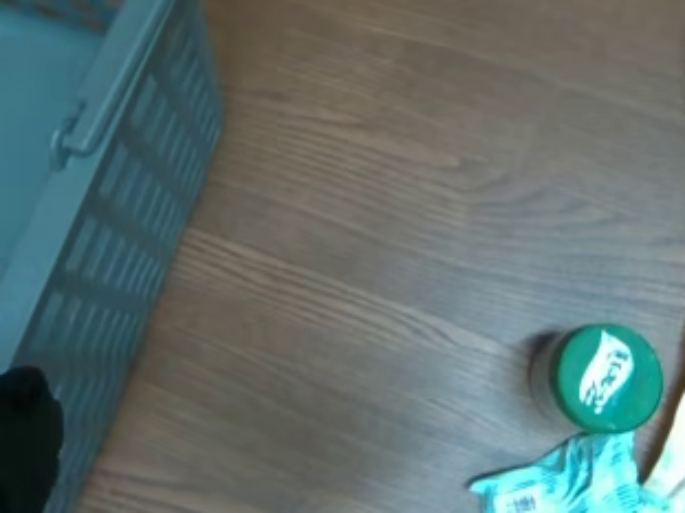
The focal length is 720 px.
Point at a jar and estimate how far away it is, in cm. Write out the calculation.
Position in the image: (597, 370)
Edge pixels: (596, 324), (596, 432)
Size in pixels = 432 - 324 = 108 px
Actual size ≈ 6.3 cm
Depth = focal length * actual size / size in pixels = 720 * 6.3 / 108 = 42.0 cm
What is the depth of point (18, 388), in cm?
8.7
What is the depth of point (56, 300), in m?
0.306
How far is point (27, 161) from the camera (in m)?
0.522
